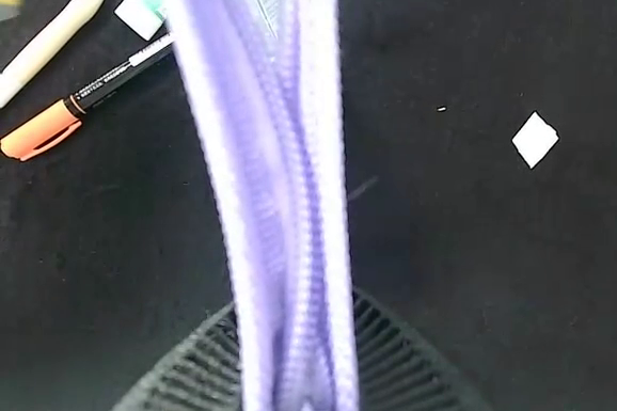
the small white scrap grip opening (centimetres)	2.2
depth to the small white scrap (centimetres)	27.3
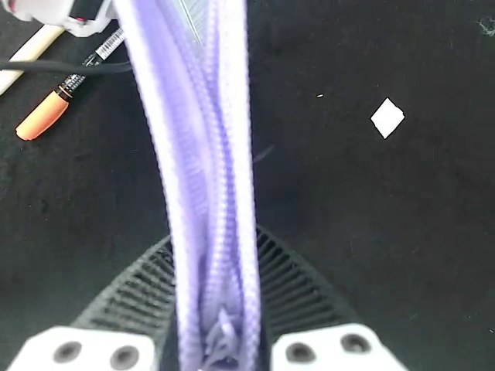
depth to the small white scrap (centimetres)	27.3
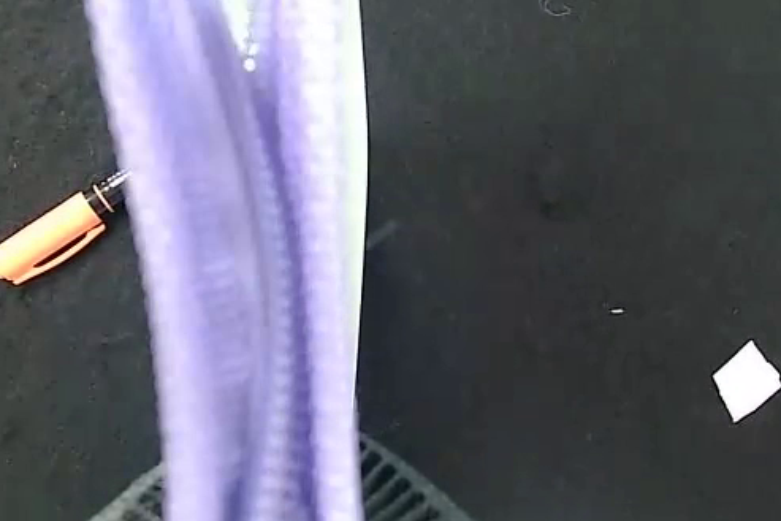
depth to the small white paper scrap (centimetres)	26.2
